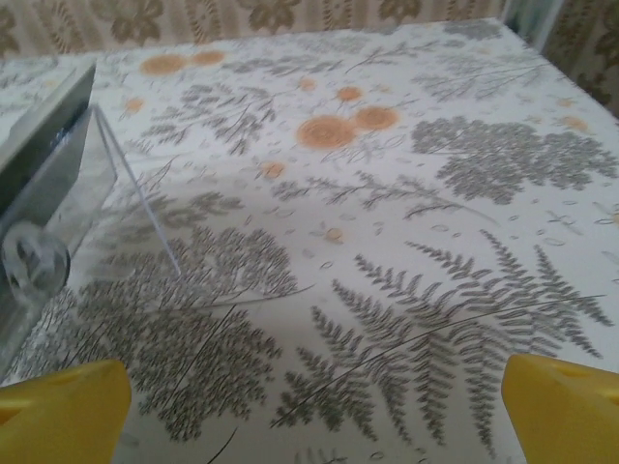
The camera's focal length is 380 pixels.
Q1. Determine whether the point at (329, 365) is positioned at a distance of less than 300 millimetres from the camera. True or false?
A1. true

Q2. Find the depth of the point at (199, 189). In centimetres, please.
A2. About 23.3 centimetres from the camera.

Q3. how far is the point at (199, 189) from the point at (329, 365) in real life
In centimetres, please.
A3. Approximately 13.4 centimetres.

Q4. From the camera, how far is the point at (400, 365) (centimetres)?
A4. 16.0 centimetres from the camera.

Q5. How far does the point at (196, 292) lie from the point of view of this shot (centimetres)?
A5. Looks like 18.5 centimetres.

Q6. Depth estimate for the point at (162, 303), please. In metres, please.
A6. That's 0.182 metres.

